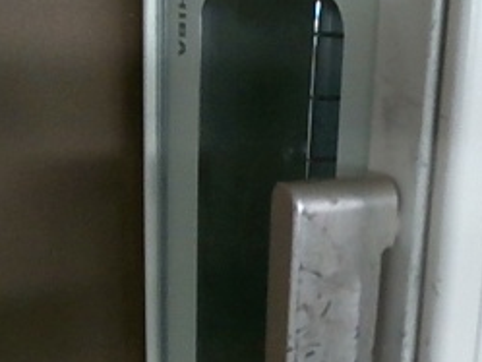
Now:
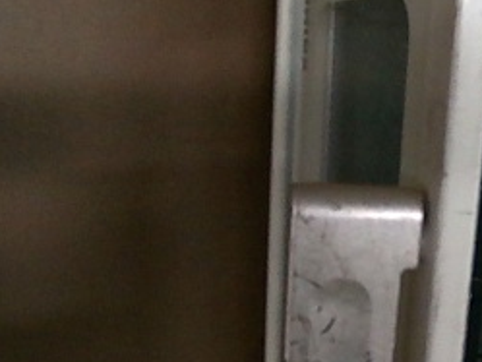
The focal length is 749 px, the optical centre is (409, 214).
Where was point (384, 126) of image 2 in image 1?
[241, 109]
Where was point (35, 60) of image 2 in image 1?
out of view
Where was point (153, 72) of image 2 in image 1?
[17, 54]
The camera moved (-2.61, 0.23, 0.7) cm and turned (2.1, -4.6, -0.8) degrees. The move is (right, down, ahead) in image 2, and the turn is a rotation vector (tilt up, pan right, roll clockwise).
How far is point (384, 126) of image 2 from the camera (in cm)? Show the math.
In image 1: (241, 109)
Lens distortion: small
Without the rotation = (241, 109) rotated by (-2.1, 4.6, 0.8) degrees = (305, 136)
Parallax in x = 305 - 384 = -79 px
Pixels from centre = 305 - 409 = -104 px
Depth = (focal length × move right - pixels from centre × move ahead) / parallax = (749 × (-2.61) - (-104) × 0.7) / (-79) = (-1954.89 - (-72.8)) / (-79) = -1882.09 / (-79) = 23.8 cm
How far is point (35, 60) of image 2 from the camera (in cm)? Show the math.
In image 1: out of view, so can't triangulate
Depth by eye ≈ 26.5 cm
